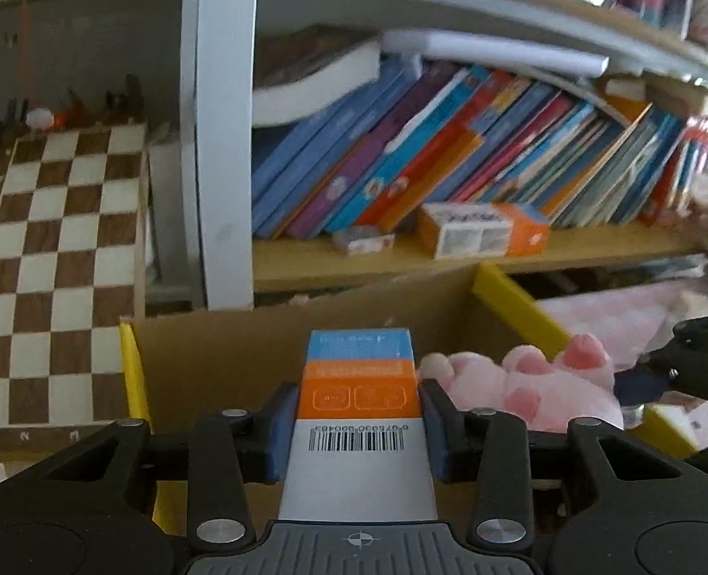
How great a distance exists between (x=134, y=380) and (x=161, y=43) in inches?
18.84

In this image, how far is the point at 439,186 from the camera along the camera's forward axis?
0.502 m

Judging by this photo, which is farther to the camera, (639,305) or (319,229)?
(639,305)

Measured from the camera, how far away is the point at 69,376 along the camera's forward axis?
261mm

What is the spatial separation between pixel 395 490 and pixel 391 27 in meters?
0.587

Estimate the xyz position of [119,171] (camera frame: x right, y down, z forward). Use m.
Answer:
(-0.188, -0.091, 0.342)

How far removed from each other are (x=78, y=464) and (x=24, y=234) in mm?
305

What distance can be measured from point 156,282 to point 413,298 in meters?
0.280

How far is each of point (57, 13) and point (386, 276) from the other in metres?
0.526

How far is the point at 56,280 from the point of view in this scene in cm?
28.8

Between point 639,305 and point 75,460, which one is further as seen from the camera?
point 639,305

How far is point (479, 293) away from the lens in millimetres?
325

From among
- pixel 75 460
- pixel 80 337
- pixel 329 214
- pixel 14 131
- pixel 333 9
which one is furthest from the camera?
pixel 333 9

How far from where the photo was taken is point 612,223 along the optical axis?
63.5 cm

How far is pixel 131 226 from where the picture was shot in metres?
0.321

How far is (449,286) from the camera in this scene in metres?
0.319

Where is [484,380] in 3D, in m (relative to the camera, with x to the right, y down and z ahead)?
(0.054, 0.039, 0.192)

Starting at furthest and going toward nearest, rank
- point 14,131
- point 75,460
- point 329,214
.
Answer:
point 329,214
point 14,131
point 75,460

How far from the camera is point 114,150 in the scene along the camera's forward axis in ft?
1.150

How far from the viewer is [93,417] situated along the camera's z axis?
254 mm

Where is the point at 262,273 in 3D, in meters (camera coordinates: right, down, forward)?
(-0.084, -0.013, 0.433)

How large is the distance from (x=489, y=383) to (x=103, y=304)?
24.6cm

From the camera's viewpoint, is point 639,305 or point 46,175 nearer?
point 46,175
